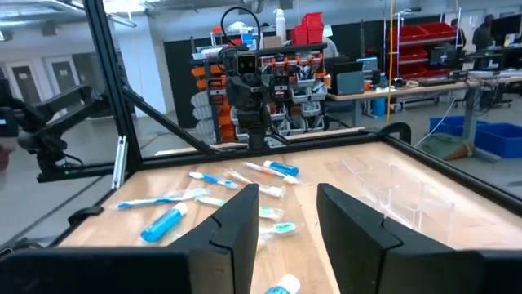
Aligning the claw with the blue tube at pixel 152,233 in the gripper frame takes 7.3 in to the left and 8.6 in down.
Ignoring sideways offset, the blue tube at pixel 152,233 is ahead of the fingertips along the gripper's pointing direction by 9.8 in.
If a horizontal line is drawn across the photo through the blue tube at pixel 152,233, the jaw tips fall above it.
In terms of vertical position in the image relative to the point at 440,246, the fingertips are further up.
